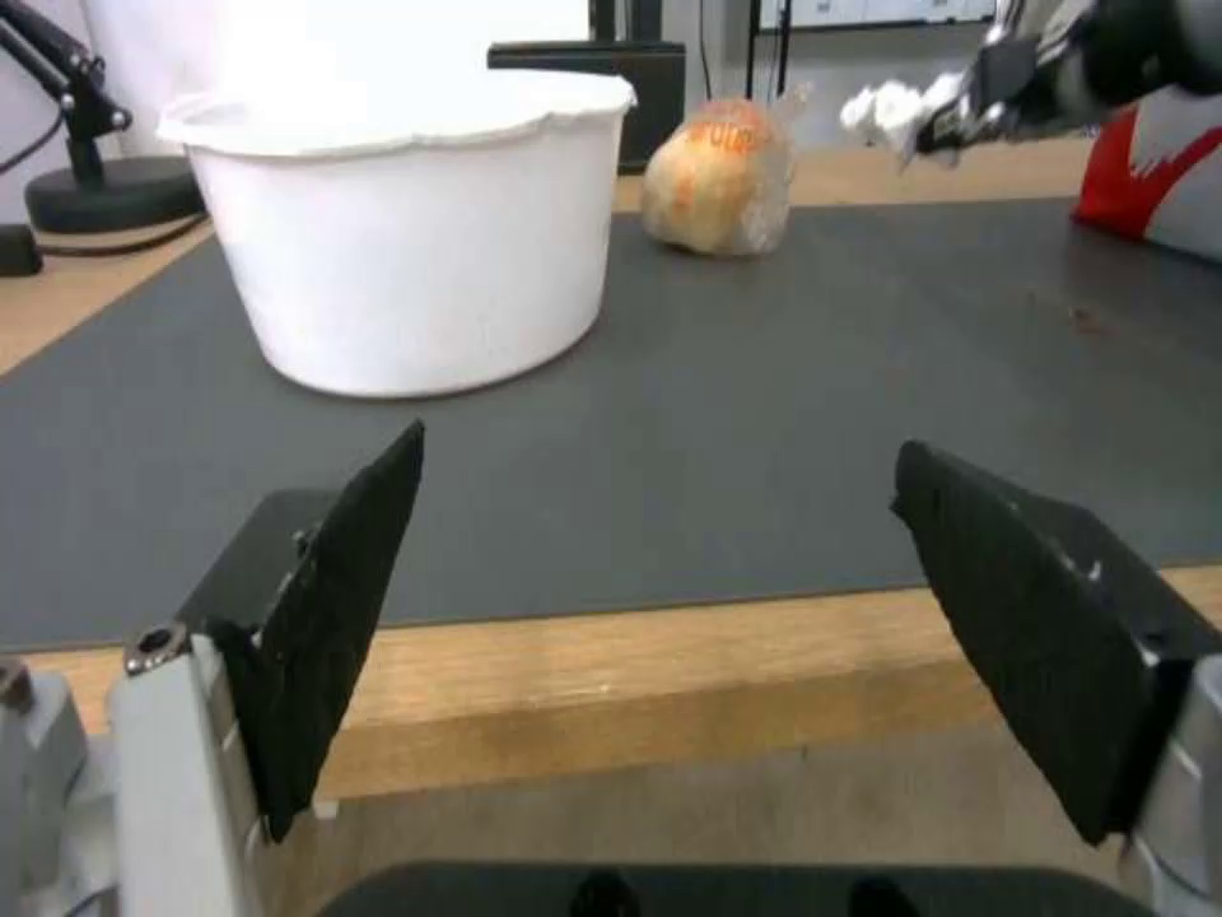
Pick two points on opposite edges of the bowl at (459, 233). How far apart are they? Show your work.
Real span ~ 18.0 cm
Opposite edges: (223, 251), (610, 222)
Span in pixels = sqrt((610 - 223)**2 + (251 - 222)**2) = 388 px
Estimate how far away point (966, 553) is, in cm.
10.8
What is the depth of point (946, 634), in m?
0.187
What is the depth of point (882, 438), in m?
0.260
